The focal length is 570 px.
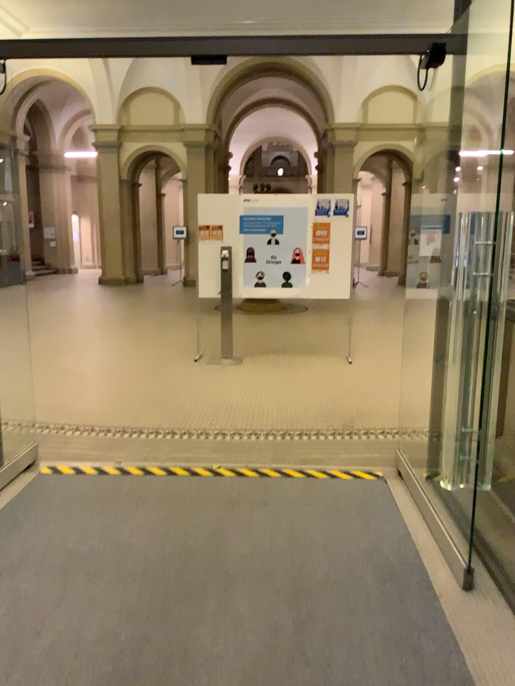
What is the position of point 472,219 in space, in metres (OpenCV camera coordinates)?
(0.81, -0.44, 2.14)

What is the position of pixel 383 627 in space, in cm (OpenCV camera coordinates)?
(47, 109, 212)

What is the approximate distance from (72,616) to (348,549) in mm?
1238

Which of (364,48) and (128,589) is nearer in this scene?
(128,589)

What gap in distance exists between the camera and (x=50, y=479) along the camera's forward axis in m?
3.42

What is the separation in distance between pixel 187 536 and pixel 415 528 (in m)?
1.14

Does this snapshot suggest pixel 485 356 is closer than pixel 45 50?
Yes

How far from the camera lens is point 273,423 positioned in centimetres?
448

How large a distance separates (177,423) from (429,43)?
3.10 meters

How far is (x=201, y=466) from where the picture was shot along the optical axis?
3652mm

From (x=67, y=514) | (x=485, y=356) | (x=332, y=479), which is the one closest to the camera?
(x=485, y=356)

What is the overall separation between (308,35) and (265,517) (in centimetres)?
257

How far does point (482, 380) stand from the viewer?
2279mm

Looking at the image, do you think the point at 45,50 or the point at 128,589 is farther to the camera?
the point at 45,50

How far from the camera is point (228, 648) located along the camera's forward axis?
6.59 feet

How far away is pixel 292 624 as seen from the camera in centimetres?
213

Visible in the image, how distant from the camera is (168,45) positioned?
3076mm

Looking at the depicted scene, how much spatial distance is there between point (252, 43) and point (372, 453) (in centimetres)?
264

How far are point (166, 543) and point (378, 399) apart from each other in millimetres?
2767

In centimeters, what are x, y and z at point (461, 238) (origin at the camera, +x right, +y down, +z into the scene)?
(79, -37, 219)

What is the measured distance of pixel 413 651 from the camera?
199 cm

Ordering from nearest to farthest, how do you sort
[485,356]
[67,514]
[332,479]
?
[485,356] < [67,514] < [332,479]

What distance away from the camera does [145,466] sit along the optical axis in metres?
3.64
